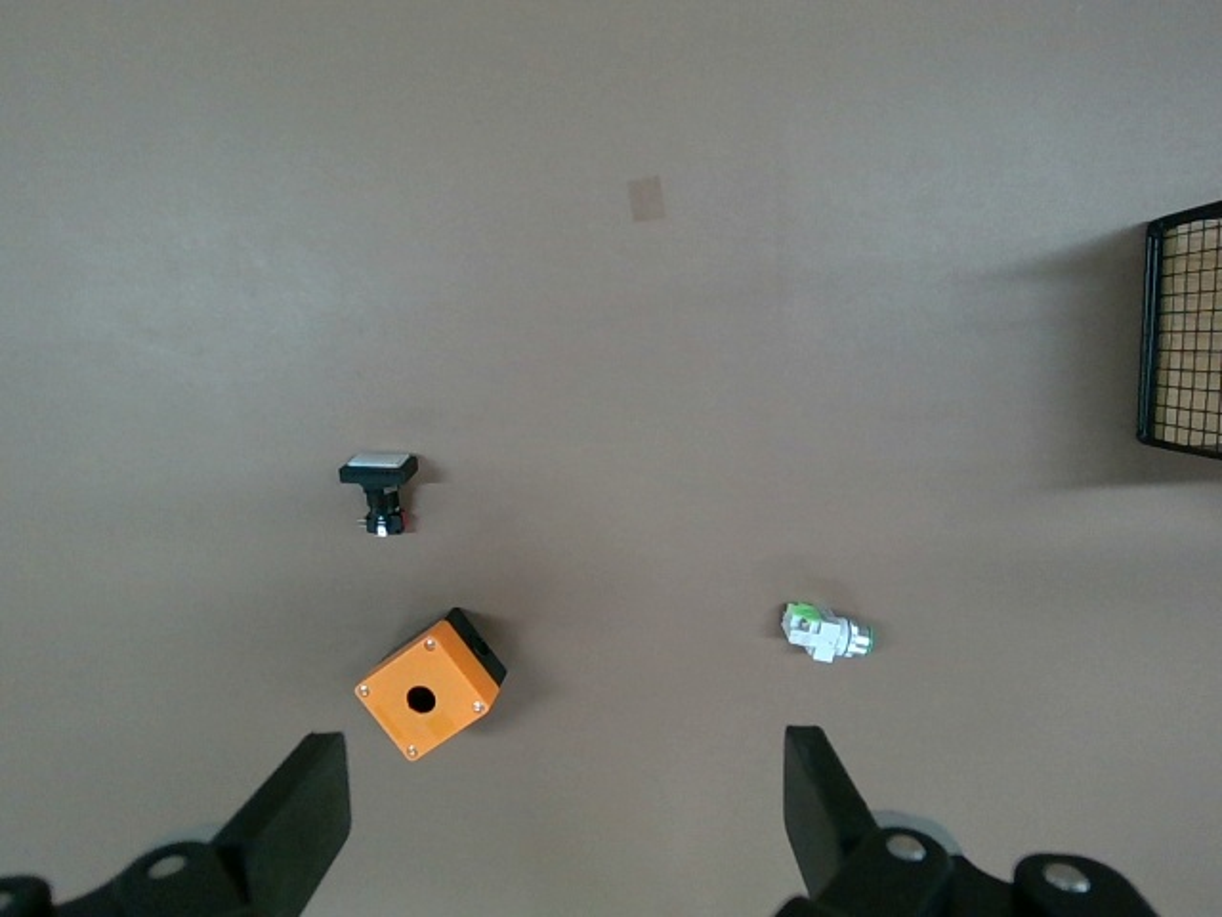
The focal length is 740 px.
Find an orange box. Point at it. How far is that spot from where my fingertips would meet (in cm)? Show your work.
Where the fingertips would meet: pixel (570, 746), depth ≈ 16.4 cm
Orange box: pixel (434, 686), depth ≈ 53.3 cm
Forward = object depth − fingertip depth = 53.3 − 16.4 = 36.9 cm
Right of the fingertips ≈ -12.2 cm
Down from the fingertips ≈ 9.7 cm
Total distance = √(forward² + right² + down²) = √(36.9² + (-12.2)² + 9.7²) = 40.1 cm
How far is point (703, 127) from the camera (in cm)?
51.9
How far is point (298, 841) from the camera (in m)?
0.127
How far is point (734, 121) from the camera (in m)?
0.517
